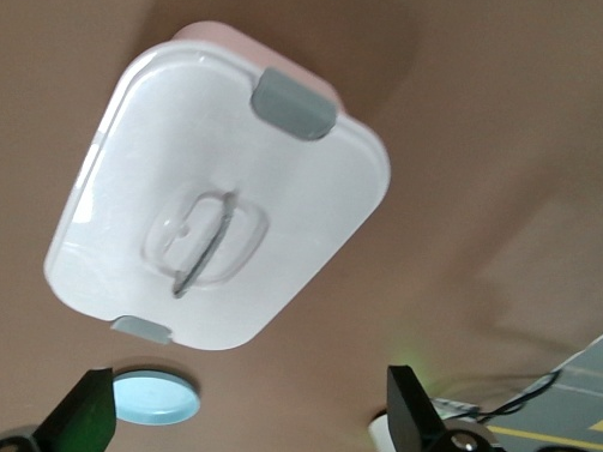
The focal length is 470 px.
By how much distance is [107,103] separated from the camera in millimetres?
489

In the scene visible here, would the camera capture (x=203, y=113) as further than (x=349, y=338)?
No

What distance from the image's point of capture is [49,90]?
1.551 ft

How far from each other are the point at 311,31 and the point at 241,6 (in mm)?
73

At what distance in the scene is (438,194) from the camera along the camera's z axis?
612 mm

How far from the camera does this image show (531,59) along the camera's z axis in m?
0.494

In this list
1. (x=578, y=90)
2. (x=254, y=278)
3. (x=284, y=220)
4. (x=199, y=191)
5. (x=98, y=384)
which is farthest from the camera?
(x=578, y=90)

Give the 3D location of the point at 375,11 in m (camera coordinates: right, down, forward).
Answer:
(0.072, -0.210, 0.448)

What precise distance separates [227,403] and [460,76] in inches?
29.27

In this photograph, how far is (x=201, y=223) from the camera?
1.348 ft

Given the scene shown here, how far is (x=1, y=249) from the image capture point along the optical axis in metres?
0.620

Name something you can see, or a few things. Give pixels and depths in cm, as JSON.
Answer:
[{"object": "blue plate", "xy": [152, 396], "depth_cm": 87.7}, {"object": "box", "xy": [217, 199], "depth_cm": 39.4}, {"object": "brown table", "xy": [519, 61], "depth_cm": 49.4}]

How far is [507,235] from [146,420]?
750 millimetres

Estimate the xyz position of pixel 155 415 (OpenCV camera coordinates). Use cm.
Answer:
(-29.2, 37.7, 92.4)

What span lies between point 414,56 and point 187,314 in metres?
0.362

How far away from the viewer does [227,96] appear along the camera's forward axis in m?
0.330

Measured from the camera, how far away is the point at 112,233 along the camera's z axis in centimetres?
41.1

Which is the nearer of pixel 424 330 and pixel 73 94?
pixel 73 94
